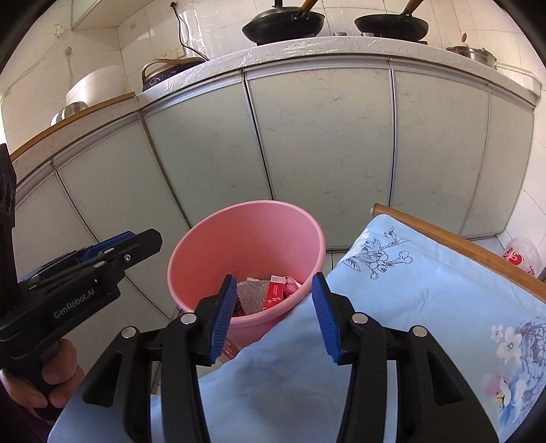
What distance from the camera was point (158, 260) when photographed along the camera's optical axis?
64.9 centimetres

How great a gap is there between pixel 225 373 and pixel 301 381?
0.224ft

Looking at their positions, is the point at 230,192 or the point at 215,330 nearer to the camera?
the point at 215,330

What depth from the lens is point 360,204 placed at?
0.658m

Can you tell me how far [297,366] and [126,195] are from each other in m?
0.626

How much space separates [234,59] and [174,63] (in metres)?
0.352

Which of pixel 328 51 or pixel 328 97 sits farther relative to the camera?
pixel 328 97

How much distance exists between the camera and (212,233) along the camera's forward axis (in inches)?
14.15

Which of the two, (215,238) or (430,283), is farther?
(215,238)

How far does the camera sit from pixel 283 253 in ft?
1.300

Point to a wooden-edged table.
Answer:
(459, 241)

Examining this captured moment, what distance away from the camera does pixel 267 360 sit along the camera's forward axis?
0.160 meters

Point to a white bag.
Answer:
(522, 256)

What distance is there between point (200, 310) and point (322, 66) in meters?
0.569

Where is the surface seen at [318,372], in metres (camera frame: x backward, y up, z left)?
(-0.148, -0.130, -0.039)

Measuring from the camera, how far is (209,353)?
63mm

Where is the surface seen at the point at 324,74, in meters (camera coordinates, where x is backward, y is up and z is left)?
(-0.423, 0.384, -0.129)

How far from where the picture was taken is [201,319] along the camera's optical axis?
0.260 feet

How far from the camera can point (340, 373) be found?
143 millimetres

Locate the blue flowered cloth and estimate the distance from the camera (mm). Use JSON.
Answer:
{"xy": [426, 290], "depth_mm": 178}
